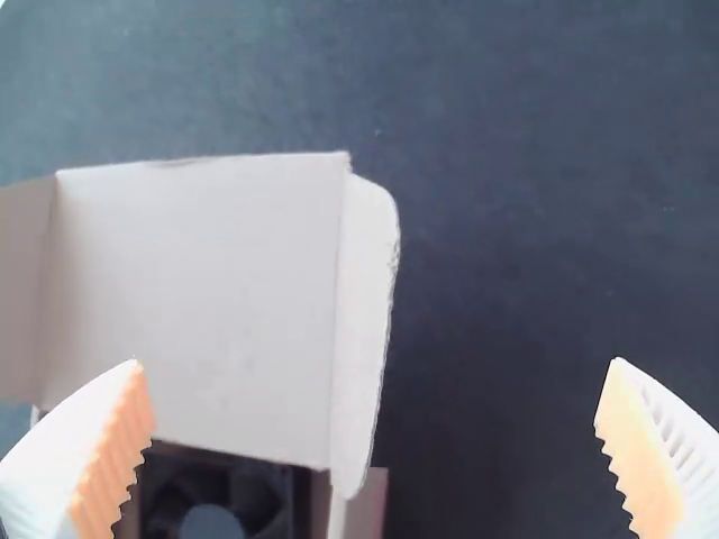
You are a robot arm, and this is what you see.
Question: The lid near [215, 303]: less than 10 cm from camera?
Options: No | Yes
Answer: No

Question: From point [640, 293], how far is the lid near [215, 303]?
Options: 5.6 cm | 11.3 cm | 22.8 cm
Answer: 22.8 cm

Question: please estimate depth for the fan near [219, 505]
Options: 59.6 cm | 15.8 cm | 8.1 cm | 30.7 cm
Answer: 30.7 cm

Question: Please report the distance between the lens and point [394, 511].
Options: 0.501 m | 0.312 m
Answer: 0.312 m

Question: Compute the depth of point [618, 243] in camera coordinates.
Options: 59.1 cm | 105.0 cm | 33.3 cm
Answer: 33.3 cm

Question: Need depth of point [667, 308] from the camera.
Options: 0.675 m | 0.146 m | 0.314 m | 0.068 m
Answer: 0.314 m

